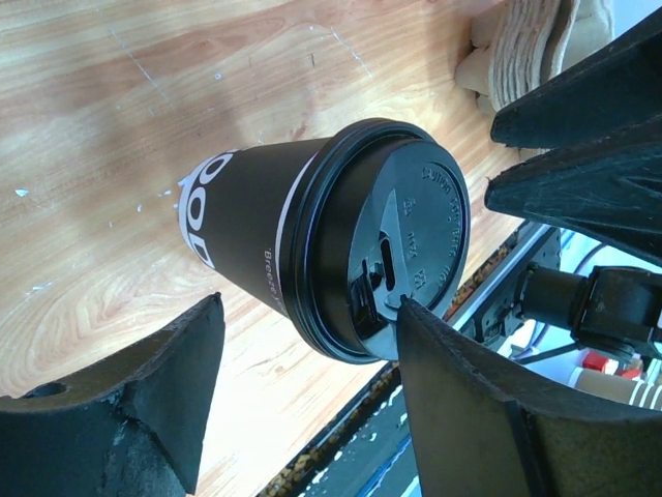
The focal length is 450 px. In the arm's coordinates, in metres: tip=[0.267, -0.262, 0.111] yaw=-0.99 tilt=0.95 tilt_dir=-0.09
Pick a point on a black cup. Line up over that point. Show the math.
Black cup: at (326, 220)
Where the gripper would land: (310, 305)
Offset right in the picture ≈ -0.002 m
Offset up in the picture ≈ 0.030 m
Picture right, in the arm's axes = (cos(yaw), sin(yaw)) = (cos(-0.99), sin(-0.99)) = (0.549, -0.836)
Picture up, in the arm's axes = (-sin(yaw), cos(yaw)) = (0.836, 0.549)
Move = offset right · picture right + offset up · picture up = -0.002 · (0.549, -0.836) + 0.030 · (0.836, 0.549) = (0.024, 0.018) m
New position = tip + move = (0.267, -0.262) + (0.024, 0.018) = (0.291, -0.244) m
Distance to move = √(0.024² + 0.018²) = 0.030 m
Lined up already (within 0.02 m)? 0.030 ≥ 0.02, so no
